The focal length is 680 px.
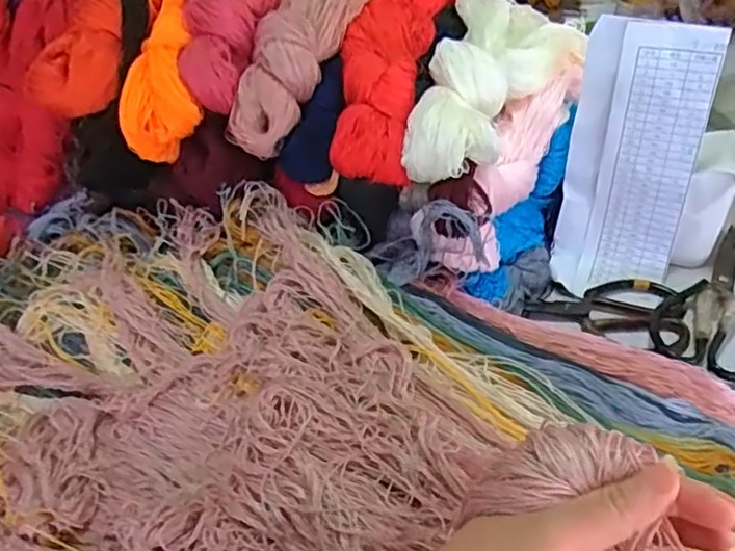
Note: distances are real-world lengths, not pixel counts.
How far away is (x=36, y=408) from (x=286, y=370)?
0.799ft

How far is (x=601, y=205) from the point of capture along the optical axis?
0.68 meters

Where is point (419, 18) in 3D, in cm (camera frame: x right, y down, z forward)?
(5.6, -25.9, 69.3)

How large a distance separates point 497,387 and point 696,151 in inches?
11.71

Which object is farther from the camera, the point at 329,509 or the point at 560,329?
the point at 560,329

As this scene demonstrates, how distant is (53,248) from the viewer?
694 mm

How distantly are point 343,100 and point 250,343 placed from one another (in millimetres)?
239

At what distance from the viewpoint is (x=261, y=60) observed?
2.062 feet

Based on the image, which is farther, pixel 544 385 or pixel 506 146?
pixel 506 146

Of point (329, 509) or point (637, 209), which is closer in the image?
point (329, 509)

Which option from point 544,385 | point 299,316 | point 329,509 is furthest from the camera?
point 299,316

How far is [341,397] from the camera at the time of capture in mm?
543

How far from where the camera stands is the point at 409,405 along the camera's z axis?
531mm

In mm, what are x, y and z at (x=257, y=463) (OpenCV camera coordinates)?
(-77, 137, 496)

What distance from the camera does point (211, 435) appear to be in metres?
0.58

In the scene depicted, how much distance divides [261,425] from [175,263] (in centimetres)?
21.6

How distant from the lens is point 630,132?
24.73 inches

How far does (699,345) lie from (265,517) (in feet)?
1.34

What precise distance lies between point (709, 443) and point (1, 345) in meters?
0.62

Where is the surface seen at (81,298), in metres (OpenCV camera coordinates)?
(-0.261, 0.023, 0.661)

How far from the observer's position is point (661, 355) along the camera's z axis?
586mm

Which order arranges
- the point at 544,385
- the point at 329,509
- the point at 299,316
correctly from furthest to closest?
the point at 299,316 → the point at 544,385 → the point at 329,509

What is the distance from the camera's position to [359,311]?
1.991 feet
